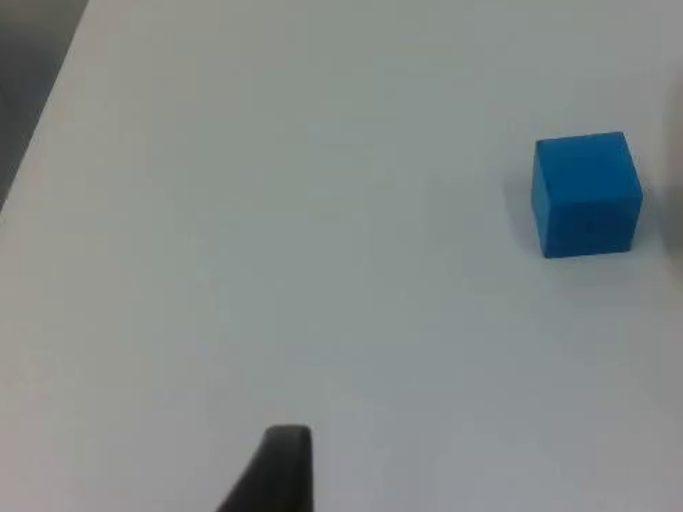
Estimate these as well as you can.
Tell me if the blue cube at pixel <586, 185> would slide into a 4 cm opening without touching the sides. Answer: nope
